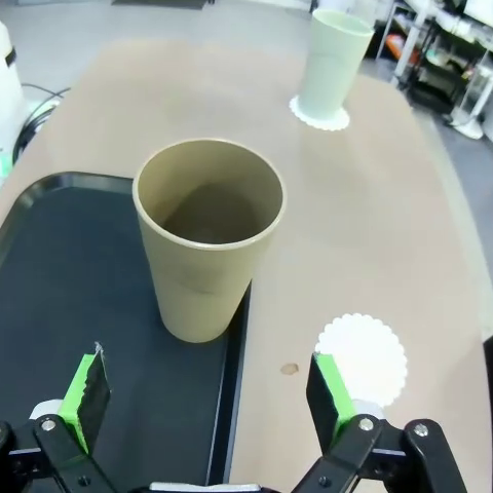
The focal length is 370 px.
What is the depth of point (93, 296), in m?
0.335
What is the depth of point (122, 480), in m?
0.248
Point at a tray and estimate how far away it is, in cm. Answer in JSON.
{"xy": [64, 282], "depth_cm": 34.0}
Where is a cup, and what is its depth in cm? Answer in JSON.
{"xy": [210, 199], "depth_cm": 26.4}
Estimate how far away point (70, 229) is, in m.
0.374
